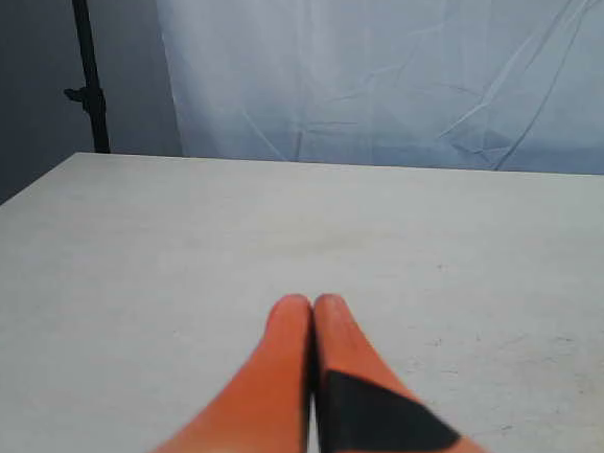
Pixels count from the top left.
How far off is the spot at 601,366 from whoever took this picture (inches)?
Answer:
14.8 inches.
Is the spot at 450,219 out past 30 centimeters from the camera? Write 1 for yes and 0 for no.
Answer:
1
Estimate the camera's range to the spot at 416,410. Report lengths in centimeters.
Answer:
7.4 centimeters.
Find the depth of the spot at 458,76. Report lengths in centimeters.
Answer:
67.4 centimeters.
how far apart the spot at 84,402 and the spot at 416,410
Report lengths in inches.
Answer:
13.1 inches.
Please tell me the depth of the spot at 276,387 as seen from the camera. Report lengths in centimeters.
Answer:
8.0 centimeters.
